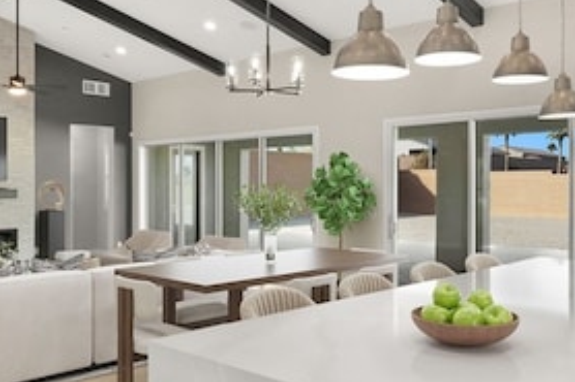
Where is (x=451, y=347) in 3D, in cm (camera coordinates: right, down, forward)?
(54, 51, 212)

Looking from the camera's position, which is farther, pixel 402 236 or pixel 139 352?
pixel 402 236

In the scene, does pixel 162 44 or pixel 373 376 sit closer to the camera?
pixel 373 376

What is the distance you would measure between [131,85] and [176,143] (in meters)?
1.72

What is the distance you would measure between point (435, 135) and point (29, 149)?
20.5ft

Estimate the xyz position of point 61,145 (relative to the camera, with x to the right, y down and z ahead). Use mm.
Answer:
(-3698, -743, 10922)

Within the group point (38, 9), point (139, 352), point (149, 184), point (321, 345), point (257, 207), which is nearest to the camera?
point (321, 345)

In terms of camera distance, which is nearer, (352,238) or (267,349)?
(267,349)

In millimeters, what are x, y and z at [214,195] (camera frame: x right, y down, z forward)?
(-1175, 70, 10690)

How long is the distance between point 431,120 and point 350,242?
1919mm

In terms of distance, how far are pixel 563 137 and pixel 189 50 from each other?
5.41 meters

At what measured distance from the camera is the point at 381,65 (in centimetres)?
254

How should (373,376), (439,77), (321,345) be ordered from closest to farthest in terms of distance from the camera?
1. (373,376)
2. (321,345)
3. (439,77)

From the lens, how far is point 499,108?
22.5 feet

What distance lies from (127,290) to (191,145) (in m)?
6.94

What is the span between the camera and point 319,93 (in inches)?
344

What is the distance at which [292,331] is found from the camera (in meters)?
2.37

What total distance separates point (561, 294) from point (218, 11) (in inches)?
245

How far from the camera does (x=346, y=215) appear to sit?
309 inches

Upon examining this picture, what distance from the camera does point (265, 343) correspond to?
2.18 metres

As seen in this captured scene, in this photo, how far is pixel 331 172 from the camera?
7.98 meters

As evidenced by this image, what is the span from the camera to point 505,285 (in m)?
3.36

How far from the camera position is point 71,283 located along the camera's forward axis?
479cm
